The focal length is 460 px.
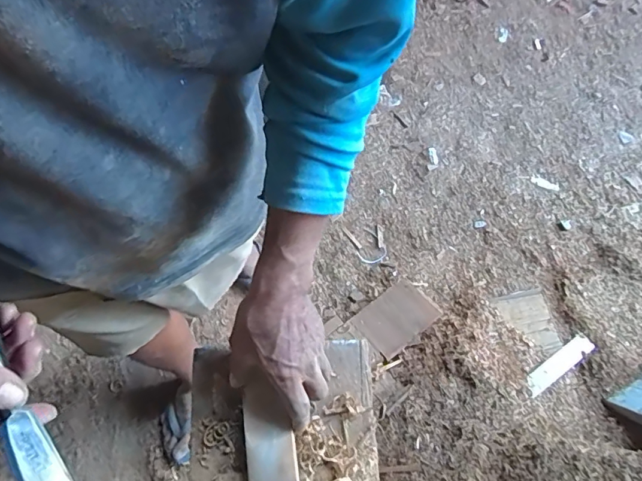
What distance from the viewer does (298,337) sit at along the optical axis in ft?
1.447

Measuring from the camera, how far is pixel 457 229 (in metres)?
1.284

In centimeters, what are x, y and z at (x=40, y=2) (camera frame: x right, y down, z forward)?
(-11.7, -10.0, 19.2)

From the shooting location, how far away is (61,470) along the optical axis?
0.340m

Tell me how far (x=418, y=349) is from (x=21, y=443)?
3.071 feet

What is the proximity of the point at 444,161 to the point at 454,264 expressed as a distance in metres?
0.310

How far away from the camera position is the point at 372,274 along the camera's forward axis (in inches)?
48.66

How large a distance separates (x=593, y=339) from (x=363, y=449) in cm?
91.5

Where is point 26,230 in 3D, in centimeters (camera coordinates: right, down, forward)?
(-22.0, -0.7, 34.3)

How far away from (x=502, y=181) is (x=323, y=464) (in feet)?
3.538

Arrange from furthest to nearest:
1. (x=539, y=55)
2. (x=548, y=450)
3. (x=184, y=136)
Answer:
(x=539, y=55), (x=548, y=450), (x=184, y=136)

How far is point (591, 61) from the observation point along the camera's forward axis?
145.1 centimetres

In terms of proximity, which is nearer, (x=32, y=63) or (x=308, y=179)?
(x=32, y=63)

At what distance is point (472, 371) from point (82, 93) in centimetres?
102.1

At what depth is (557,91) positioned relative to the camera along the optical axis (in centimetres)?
141.4

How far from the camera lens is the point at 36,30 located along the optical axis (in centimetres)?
19.7

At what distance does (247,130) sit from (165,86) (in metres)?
0.149

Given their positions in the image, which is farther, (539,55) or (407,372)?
(539,55)

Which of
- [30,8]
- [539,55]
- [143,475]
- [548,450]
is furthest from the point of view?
[539,55]

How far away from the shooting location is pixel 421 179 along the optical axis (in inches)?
52.43

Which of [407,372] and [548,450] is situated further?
[407,372]

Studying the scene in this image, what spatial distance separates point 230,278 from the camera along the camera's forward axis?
738 millimetres

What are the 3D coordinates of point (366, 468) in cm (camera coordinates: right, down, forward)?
(5.0, 24.9, 50.1)
